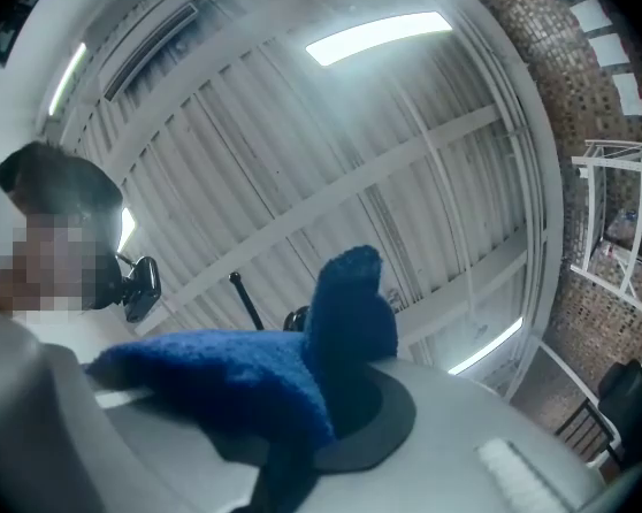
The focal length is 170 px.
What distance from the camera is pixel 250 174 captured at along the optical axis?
1383 mm

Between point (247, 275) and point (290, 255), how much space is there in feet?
1.688

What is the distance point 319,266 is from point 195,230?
4.433 feet

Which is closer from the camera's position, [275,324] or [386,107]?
[386,107]

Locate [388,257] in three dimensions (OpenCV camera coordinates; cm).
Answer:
(68.1, 0.6, 171.2)

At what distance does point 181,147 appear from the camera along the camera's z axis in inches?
48.52

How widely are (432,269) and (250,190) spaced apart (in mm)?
2052

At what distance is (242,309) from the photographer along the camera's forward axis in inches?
74.47

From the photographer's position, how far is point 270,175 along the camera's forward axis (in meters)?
1.403

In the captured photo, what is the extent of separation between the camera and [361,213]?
1553mm

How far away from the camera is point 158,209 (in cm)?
144.4

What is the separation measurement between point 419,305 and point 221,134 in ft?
8.838

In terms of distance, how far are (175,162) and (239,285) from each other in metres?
1.909

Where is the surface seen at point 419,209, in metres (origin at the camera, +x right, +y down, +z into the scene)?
(0.957, -0.448, 1.551)

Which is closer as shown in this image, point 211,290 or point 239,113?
point 239,113

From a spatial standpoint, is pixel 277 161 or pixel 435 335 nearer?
pixel 277 161

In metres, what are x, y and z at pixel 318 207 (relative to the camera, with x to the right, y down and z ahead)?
(-0.020, -0.367, 1.280)

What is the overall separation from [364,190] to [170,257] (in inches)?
87.85

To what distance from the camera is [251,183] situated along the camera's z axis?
4.640ft

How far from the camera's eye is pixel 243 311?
1.899 meters

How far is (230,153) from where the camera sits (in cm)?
130.0
